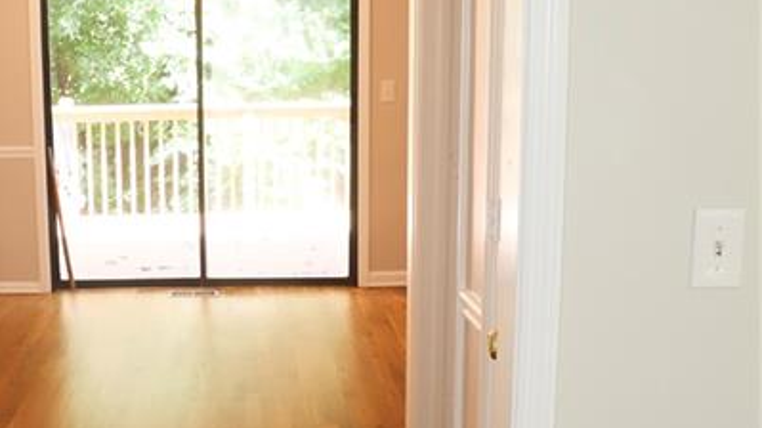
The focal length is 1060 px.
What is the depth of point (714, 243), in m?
1.73
